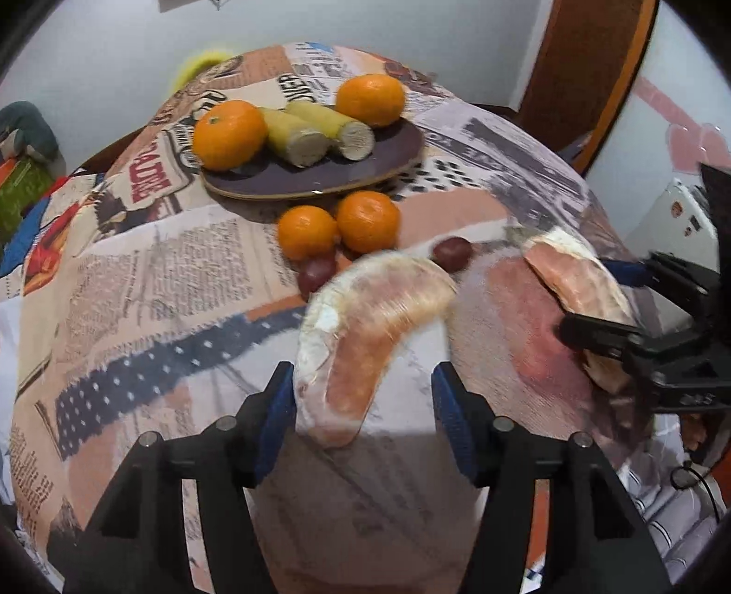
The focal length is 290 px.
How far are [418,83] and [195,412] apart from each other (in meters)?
0.632

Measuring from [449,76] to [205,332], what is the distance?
202.3cm

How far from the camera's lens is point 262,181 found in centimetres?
19.5

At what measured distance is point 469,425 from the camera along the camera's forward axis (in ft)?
0.244

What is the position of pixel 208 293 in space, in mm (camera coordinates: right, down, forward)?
(-87, -2, 142)

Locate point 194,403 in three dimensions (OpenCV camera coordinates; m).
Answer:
(-0.079, 0.049, 0.107)

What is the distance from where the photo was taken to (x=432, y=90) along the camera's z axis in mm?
403

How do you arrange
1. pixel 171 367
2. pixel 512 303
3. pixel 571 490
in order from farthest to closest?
pixel 512 303 > pixel 171 367 > pixel 571 490

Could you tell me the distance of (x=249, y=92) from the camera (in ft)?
1.082

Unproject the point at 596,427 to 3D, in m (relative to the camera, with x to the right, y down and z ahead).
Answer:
(0.121, 0.069, 0.101)

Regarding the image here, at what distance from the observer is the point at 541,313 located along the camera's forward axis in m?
0.145

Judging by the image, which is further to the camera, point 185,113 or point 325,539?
point 185,113

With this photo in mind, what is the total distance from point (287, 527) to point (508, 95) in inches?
102.02

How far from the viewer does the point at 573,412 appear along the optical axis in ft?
0.355

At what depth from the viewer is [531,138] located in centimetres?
31.6

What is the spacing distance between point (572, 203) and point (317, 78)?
1.457ft

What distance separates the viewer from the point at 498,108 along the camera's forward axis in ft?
5.703

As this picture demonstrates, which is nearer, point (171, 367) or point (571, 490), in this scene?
point (571, 490)

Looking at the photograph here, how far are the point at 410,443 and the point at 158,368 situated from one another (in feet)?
0.410

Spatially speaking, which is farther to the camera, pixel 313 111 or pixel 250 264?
pixel 313 111

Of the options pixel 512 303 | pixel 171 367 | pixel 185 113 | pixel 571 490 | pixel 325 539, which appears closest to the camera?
pixel 571 490

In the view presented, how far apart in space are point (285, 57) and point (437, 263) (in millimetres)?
544

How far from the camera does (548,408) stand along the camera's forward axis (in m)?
0.111
